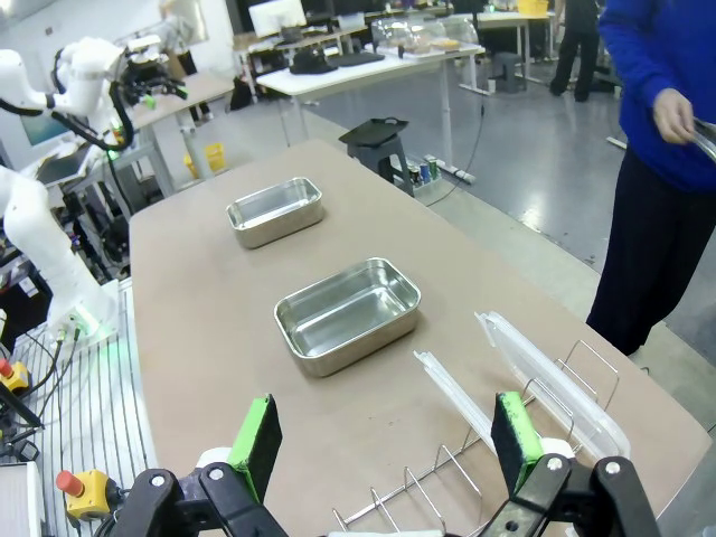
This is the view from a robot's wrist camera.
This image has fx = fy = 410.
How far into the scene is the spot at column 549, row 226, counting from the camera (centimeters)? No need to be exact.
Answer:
Approx. 207 centimeters.
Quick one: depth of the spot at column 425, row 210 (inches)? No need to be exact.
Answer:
Approx. 31 inches.
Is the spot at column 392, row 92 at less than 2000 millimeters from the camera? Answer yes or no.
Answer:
No.
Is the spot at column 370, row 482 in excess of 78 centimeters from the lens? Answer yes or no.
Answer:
No.
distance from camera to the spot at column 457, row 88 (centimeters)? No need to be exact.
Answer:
Approx. 412 centimeters.
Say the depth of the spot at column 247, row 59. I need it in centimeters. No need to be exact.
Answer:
Approx. 391 centimeters.
